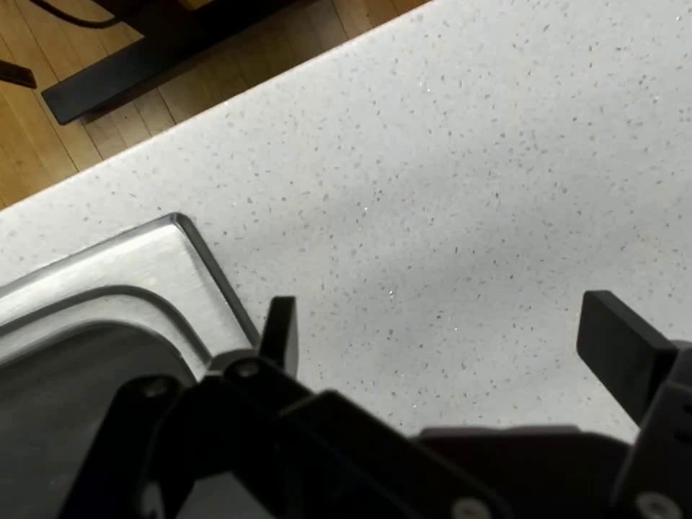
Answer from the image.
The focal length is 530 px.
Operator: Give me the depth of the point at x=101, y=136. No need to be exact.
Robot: Somewhere near 106 centimetres.
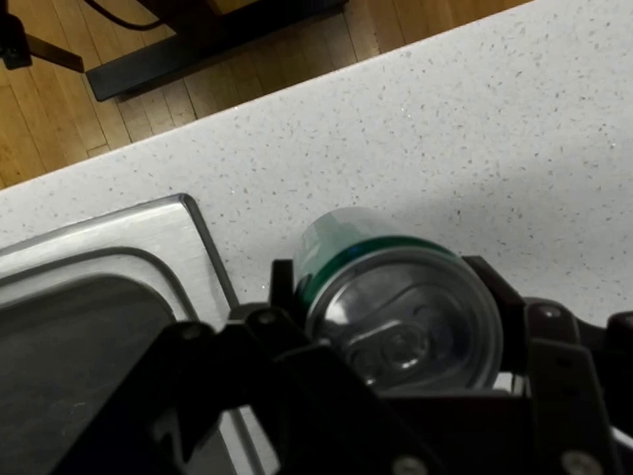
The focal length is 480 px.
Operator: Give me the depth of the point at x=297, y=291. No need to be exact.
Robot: Somewhere near 15 centimetres.
